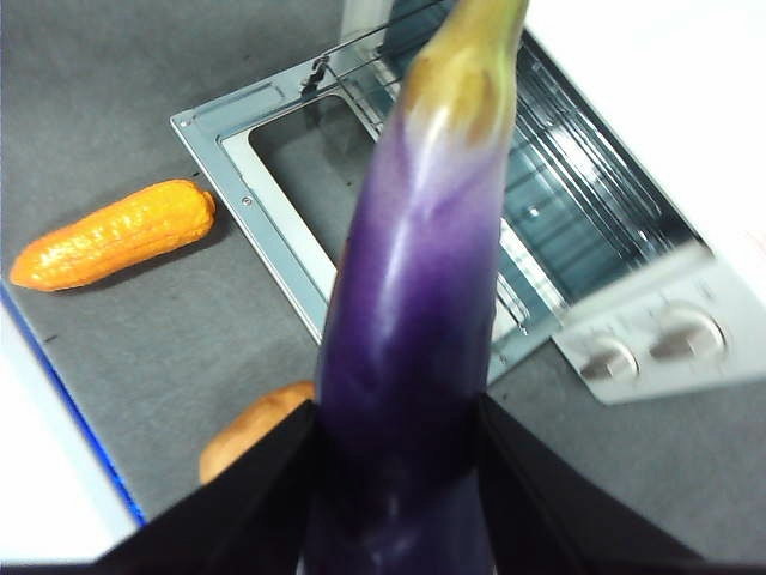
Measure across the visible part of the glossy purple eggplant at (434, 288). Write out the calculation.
Real size ≈ 3.1 cm
Opposite edges: (336, 282), (495, 292)
Apparent size = √((495 - 336)² + (292 - 282)²) = 159 px
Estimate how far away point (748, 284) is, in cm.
26.0
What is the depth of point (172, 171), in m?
0.430
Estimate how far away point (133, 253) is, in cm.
37.4
